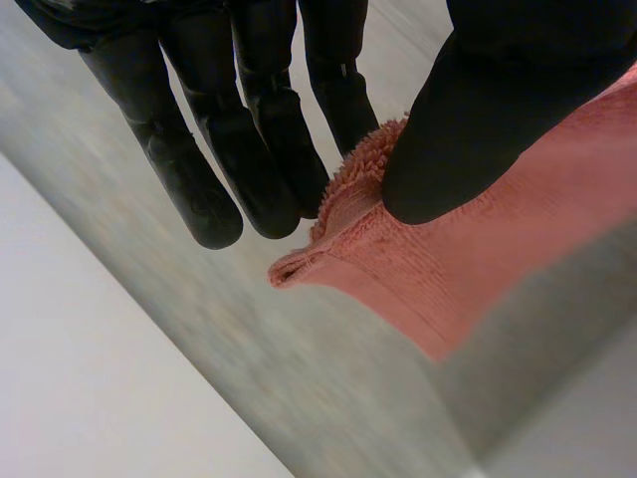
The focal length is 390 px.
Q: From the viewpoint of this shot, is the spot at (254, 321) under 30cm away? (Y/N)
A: N
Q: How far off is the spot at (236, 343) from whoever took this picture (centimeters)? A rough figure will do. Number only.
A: 57
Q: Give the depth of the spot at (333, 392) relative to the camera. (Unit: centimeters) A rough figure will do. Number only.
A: 56
